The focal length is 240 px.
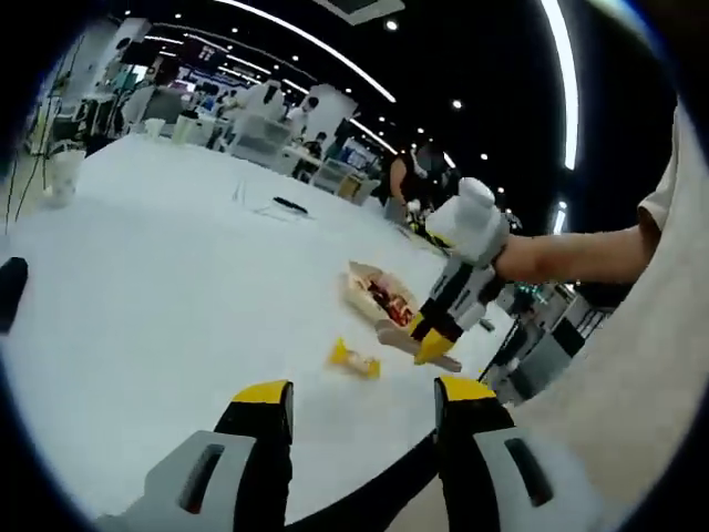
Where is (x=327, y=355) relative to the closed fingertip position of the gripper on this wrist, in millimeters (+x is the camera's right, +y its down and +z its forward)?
(-40, 59, 172)

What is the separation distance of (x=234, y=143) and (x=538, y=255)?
6.472ft

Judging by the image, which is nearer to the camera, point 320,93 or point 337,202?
point 337,202

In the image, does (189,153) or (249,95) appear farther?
(249,95)

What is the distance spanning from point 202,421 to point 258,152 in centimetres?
201.1

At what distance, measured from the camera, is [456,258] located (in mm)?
274

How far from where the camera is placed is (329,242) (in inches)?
25.30

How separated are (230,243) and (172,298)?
0.592ft

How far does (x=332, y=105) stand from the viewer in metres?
4.520

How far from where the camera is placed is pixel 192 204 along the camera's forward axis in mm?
384

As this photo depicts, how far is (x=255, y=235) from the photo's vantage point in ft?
1.448

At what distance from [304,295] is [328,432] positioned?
22.8 centimetres

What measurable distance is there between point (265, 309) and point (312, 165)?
10.046 feet

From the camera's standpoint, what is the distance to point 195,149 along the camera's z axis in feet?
2.264

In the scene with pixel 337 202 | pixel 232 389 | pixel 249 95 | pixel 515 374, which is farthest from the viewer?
pixel 249 95

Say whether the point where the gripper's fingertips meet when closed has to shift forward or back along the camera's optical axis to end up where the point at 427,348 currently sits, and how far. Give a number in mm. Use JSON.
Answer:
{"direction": "forward", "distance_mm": 113}

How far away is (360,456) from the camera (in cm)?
18.9

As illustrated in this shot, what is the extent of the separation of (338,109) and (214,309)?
231.54 inches

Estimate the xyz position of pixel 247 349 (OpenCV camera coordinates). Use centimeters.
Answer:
(-12.3, 8.6, 22.9)

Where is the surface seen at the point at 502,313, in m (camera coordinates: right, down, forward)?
(1.069, 0.308, 1.511)

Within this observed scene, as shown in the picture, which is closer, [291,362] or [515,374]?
[291,362]

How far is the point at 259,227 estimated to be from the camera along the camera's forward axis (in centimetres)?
47.9

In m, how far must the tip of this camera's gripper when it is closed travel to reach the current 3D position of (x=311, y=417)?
0.135

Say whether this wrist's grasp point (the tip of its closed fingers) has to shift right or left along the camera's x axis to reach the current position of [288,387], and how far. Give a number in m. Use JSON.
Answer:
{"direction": "left", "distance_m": 0.030}

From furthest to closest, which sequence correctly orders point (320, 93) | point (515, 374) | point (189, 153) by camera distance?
point (320, 93), point (515, 374), point (189, 153)

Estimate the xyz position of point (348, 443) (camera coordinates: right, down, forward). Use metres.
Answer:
(-0.011, 0.178, 0.197)

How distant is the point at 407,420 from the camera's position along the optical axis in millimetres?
266
